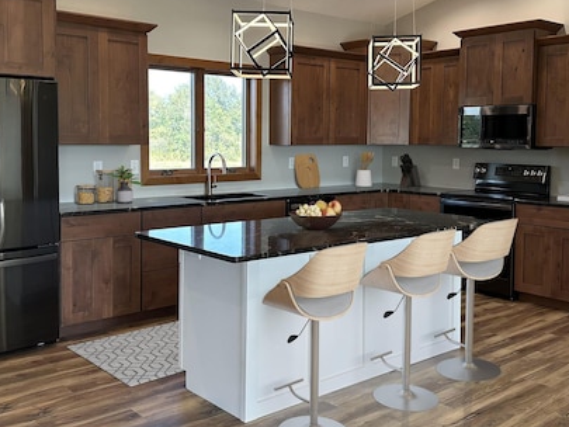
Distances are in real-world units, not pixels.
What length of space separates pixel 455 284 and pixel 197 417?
204 centimetres

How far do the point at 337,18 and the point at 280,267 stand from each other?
439 centimetres

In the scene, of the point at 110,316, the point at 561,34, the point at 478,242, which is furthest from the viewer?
the point at 561,34

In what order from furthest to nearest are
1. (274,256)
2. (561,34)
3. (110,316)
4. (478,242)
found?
(561,34) → (110,316) → (478,242) → (274,256)

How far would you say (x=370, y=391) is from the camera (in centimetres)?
367

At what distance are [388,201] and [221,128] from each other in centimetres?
197

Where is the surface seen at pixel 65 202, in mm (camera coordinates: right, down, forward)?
(-1766, -88, 4966)

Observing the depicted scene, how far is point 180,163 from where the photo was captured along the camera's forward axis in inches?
227

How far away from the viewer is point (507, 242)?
3.91 m

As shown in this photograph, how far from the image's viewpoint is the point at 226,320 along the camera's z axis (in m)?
3.29

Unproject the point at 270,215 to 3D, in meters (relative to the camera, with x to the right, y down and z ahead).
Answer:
(-0.13, 0.02, 5.72)

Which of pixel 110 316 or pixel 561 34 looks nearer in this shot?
pixel 110 316

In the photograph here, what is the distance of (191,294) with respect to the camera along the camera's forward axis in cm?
351

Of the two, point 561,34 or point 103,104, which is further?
point 561,34

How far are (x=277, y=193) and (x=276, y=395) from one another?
300cm

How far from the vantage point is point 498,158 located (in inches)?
250

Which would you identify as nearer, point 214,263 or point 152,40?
point 214,263

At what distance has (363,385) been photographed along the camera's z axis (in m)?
3.76

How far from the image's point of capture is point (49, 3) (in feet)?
13.6

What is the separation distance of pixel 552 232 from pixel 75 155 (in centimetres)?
413

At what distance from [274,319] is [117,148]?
2648mm

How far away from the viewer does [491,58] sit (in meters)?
5.83

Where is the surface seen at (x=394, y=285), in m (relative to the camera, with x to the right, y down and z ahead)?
(0.60, 0.39, 3.41)
